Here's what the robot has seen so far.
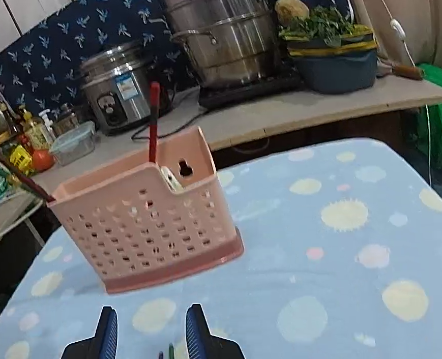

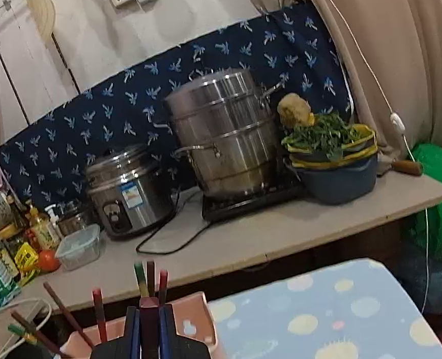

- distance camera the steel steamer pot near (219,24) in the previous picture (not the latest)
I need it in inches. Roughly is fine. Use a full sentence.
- By my estimate, the steel steamer pot near (219,24) in the previous picture (not the latest) is 28 inches from the camera.
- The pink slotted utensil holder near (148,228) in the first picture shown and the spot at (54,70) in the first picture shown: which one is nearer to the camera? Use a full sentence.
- When the pink slotted utensil holder near (148,228) in the first picture shown and the spot at (54,70) in the first picture shown are compared by distance to the camera, the closer is the pink slotted utensil holder near (148,228) in the first picture shown.
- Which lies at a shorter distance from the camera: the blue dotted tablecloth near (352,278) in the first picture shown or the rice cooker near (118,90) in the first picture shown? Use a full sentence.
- Measured from the camera, the closer of the blue dotted tablecloth near (352,278) in the first picture shown and the rice cooker near (118,90) in the first picture shown is the blue dotted tablecloth.
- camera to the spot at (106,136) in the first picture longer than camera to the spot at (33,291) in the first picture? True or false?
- True
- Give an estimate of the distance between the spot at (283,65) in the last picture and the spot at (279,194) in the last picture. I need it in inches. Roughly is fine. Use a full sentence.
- The direct distance between the spot at (283,65) in the last picture and the spot at (279,194) in the last picture works out to 21 inches.
